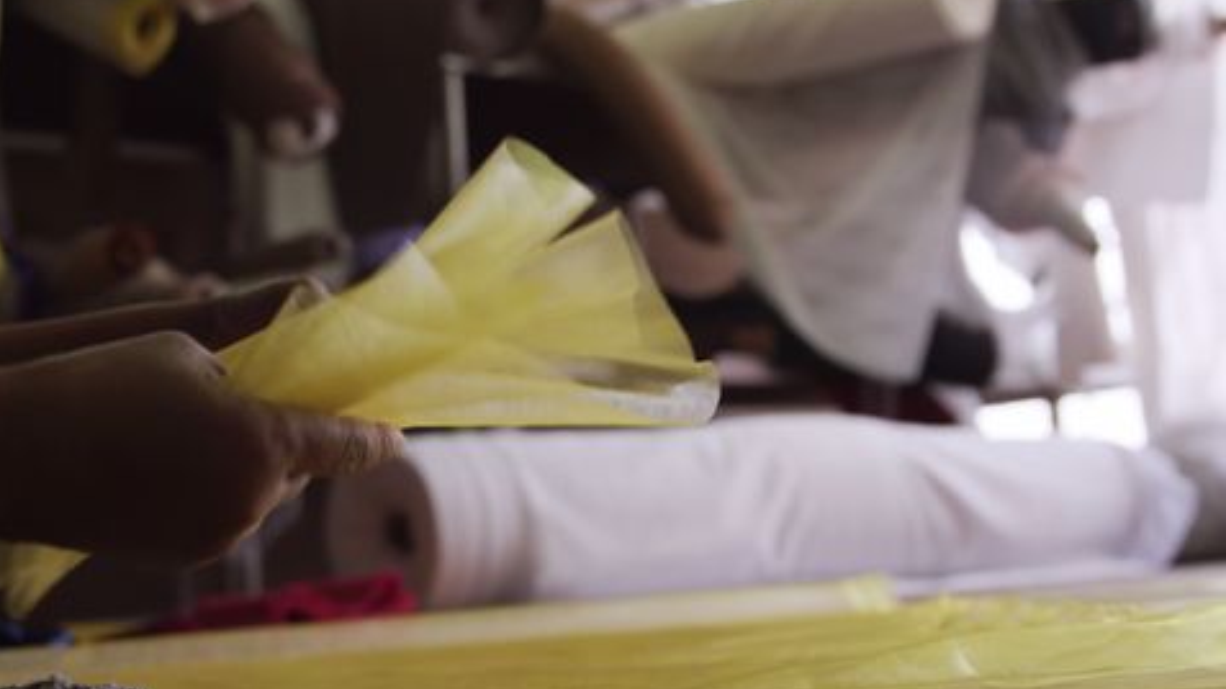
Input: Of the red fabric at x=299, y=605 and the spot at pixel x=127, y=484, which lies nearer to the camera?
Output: The spot at pixel x=127, y=484
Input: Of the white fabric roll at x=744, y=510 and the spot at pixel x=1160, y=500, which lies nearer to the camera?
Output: The white fabric roll at x=744, y=510
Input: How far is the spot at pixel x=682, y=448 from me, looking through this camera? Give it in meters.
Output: Around 2.791 meters
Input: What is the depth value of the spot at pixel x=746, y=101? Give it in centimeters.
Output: Around 321.6 centimeters
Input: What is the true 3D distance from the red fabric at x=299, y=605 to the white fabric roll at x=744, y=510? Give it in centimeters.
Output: Around 66.0 centimeters
